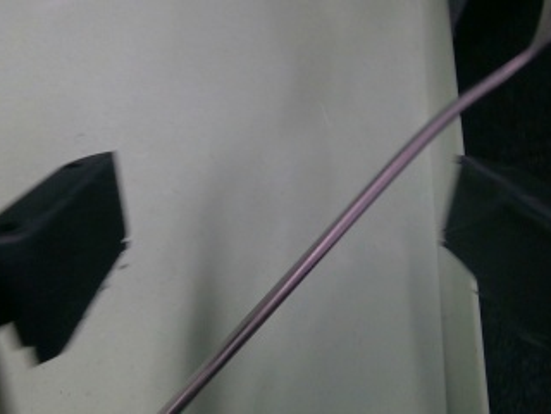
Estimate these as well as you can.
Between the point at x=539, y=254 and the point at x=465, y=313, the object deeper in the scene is the point at x=465, y=313.
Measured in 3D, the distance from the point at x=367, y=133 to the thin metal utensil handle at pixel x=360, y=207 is 3.9 cm.
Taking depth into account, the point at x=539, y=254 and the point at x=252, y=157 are 12.6 cm apart.
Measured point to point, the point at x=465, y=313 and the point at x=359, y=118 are 10.0 cm apart.
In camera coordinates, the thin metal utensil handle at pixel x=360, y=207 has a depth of 17.3 cm.
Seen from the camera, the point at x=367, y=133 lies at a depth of 18.5 cm.
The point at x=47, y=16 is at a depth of 18.4 cm.
